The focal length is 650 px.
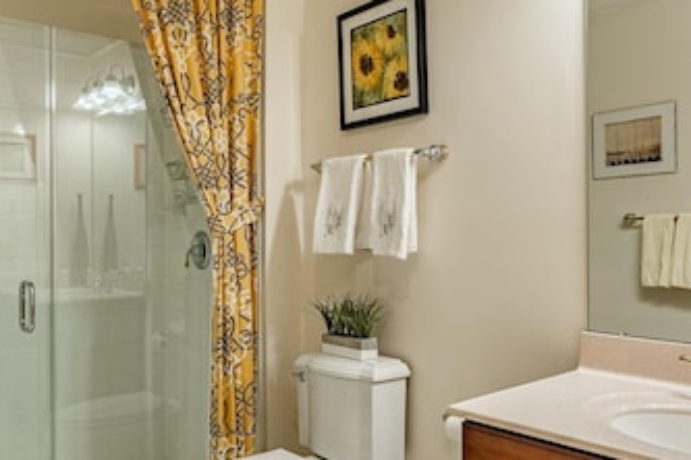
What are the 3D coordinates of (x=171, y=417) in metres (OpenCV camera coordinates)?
(-0.73, 0.80, 2.80)

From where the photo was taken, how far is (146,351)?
9.25ft

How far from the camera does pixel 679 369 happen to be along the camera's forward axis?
1470 mm

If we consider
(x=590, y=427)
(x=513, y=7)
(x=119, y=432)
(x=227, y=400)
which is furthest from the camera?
(x=119, y=432)

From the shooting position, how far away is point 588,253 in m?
1.66

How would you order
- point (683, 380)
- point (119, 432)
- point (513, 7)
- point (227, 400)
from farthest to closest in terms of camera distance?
point (119, 432) > point (227, 400) > point (513, 7) > point (683, 380)

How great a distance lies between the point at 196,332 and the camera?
272 cm

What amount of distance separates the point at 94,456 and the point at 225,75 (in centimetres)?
159

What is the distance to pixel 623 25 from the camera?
5.27 ft

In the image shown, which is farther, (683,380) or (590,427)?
(683,380)

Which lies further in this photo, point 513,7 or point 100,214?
point 100,214

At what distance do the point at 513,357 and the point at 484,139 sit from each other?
0.64m

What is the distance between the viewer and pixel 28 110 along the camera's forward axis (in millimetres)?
2596

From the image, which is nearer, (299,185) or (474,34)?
(474,34)

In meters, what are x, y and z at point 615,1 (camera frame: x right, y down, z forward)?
(0.69, -0.58, 1.62)

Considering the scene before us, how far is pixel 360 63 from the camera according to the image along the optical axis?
7.57 ft

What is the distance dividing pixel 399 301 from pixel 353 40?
95 cm

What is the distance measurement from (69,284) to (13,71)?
85 centimetres

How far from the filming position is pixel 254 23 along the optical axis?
2.43 meters

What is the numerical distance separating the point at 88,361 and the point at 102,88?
3.62 feet

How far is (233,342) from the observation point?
7.58 ft

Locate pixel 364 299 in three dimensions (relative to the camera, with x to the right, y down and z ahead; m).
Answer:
(0.07, 0.25, 2.30)

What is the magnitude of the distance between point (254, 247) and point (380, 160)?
0.63m
